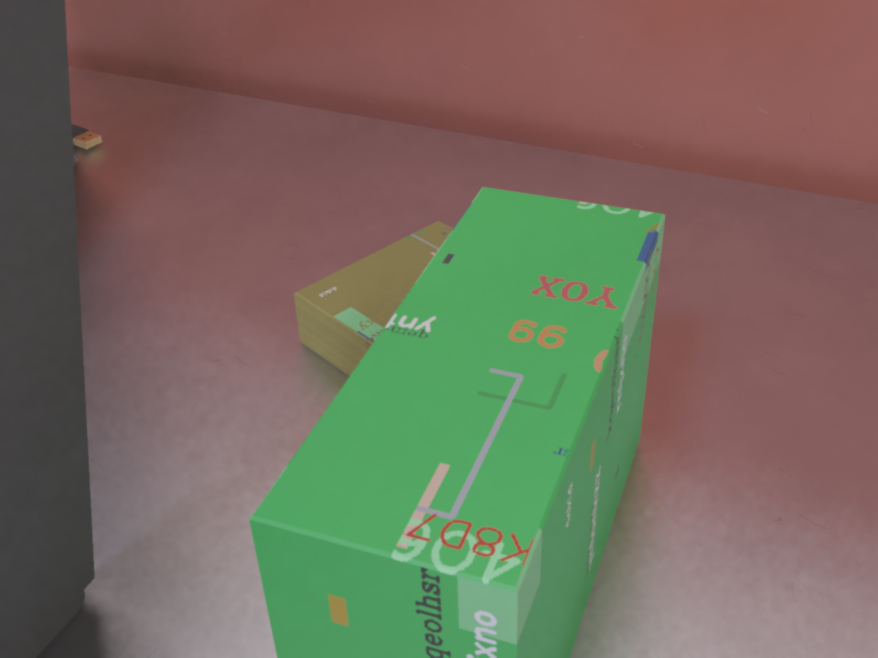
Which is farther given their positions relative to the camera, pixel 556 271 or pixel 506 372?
pixel 556 271

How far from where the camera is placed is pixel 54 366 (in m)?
0.257

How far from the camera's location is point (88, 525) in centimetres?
31.4

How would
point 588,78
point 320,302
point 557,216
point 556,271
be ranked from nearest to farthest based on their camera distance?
1. point 556,271
2. point 557,216
3. point 320,302
4. point 588,78

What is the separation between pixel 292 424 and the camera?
1.334 ft

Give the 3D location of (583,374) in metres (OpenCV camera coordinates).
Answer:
(0.038, 0.012, 0.268)

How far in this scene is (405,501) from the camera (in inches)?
9.15

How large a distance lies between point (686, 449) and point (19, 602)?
0.237 meters

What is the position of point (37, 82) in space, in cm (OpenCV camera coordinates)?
(-8.1, -5.0, 20.5)

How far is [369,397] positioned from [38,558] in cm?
11.3

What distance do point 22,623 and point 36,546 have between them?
30mm

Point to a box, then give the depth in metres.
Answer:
(473, 446), 0.247 metres

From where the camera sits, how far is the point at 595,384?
10.41 inches

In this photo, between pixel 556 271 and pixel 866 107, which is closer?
pixel 556 271

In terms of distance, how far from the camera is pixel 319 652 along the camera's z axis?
252mm

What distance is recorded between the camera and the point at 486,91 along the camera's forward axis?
2.012 ft

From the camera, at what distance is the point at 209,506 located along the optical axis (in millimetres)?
371

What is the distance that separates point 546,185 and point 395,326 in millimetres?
293
